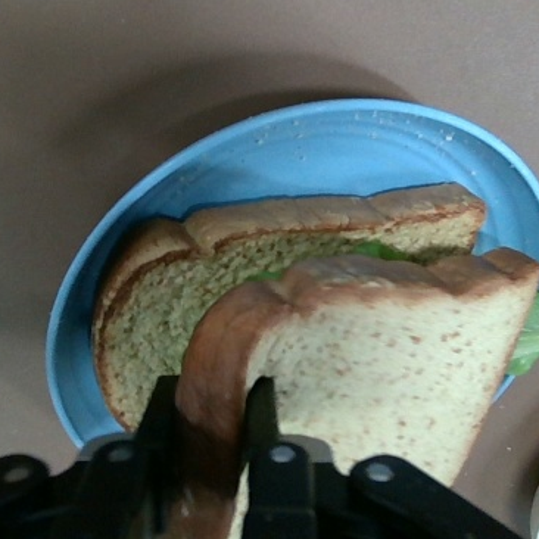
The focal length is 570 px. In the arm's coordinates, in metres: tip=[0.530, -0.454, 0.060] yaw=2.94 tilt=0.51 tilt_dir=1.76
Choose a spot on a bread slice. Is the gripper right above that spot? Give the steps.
Bread slice: at (173, 268)
Spot straight below the gripper: (194, 309)
Error right in the image ~ -0.005 m
Error up in the image ~ 0.018 m
Image right, in the arm's axes = (cos(yaw), sin(yaw)) = (cos(2.94), sin(2.94)) = (-0.980, 0.200)
Image up, in the arm's axes = (-sin(yaw), cos(yaw)) = (-0.200, -0.980)
Move = error right * image right + error up * image up = -0.005 * (-0.980, 0.200) + 0.018 * (-0.200, -0.980) = (0.001, -0.019) m
Target = tip + move = (0.530, -0.454) + (0.001, -0.019) = (0.531, -0.473) m
Distance to move = sqrt(0.001**2 + (-0.019)**2) = 0.019 m
Lined up (within 0.02 m)? 0.019 < 0.02, so yes
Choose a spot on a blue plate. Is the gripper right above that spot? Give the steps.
Blue plate: at (345, 146)
Spot straight below the gripper: (194, 309)
Error right in the image ~ 0.060 m
Error up in the image ~ 0.047 m
Image right, in the arm's axes = (cos(yaw), sin(yaw)) = (cos(2.94), sin(2.94)) = (-0.980, 0.200)
Image up, in the arm's axes = (-sin(yaw), cos(yaw)) = (-0.200, -0.980)
Move = error right * image right + error up * image up = 0.060 * (-0.980, 0.200) + 0.047 * (-0.200, -0.980) = (-0.068, -0.034) m
Target = tip + move = (0.530, -0.454) + (-0.068, -0.034) = (0.462, -0.488) m
Distance to move = sqrt((-0.068)**2 + (-0.034)**2) = 0.076 m
Lined up (within 0.02 m)? 0.076 >= 0.02, so no
